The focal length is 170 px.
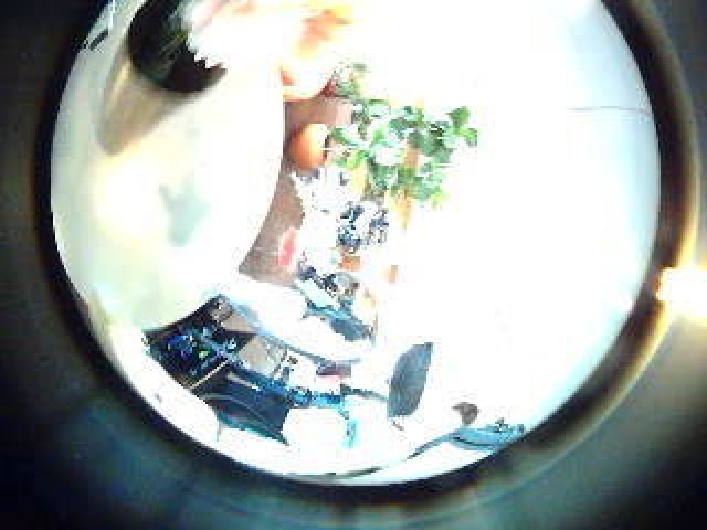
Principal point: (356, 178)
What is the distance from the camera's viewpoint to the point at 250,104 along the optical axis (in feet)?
1.458

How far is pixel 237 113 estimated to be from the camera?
15.64 inches

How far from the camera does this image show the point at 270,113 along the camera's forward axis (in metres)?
0.557

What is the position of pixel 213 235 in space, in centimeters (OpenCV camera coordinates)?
(-38.7, 15.1, 34.9)

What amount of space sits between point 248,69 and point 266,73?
3.68 inches

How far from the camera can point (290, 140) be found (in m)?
2.086

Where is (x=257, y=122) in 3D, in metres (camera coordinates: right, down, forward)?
(-0.333, -0.191, 0.495)

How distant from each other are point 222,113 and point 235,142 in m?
0.095

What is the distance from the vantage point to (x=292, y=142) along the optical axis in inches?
78.23

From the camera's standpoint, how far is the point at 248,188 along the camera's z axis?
0.496 metres

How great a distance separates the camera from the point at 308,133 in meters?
1.927

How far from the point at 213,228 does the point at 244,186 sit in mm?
167

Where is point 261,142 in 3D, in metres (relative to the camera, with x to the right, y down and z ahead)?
(-0.334, -0.131, 0.537)

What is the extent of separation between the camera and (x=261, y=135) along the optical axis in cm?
53.0

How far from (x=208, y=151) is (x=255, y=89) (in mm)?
256

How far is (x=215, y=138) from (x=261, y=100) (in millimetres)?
228

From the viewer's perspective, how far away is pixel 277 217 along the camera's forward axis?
195.6cm
